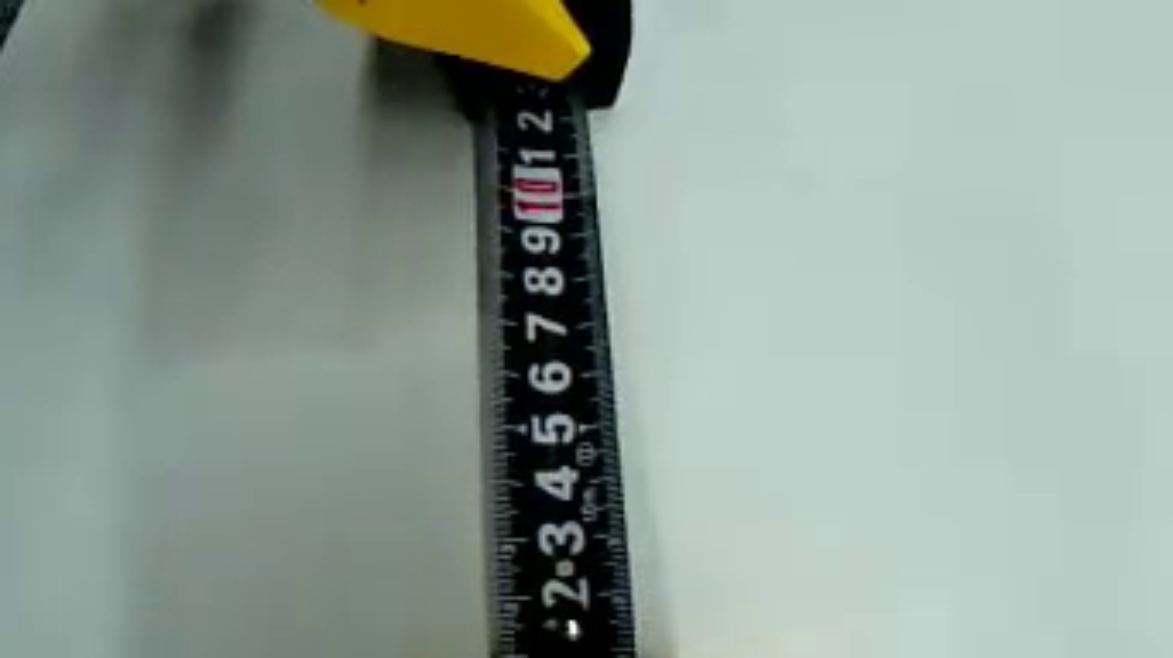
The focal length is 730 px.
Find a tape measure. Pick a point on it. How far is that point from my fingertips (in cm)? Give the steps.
Where the fingertips would meet: pixel (599, 657), depth: about 12.5 cm
Tape measure: pixel (564, 625), depth: about 11.3 cm
Ahead = object depth - fingertip depth = 11.3 - 12.5 = -1.2 cm
Right of the fingertips: about -0.6 cm
Down from the fingertips: about -1.2 cm
Total distance = sqrt(ahead^2 + right^2 + down^2) = sqrt((-1.2)^2 + (-0.6)^2 + (-1.2)^2) = 1.8 cm
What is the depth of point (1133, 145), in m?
0.159
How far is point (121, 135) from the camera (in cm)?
17.6
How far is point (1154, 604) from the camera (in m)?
0.117
